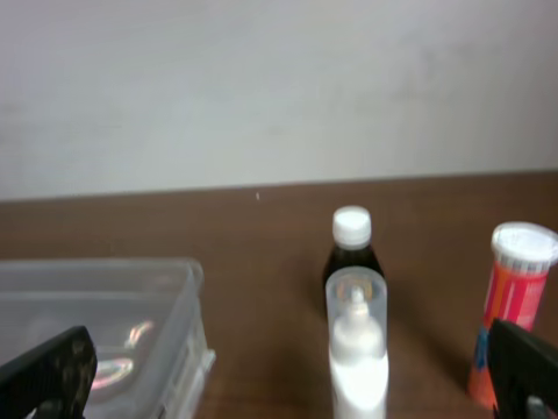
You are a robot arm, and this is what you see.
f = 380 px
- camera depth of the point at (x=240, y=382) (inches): 12.2
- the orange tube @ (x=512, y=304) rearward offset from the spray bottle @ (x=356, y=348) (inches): 1.5
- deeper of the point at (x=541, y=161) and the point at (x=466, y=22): point at (x=541, y=161)
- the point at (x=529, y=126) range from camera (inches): 22.5
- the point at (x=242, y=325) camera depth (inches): 14.4
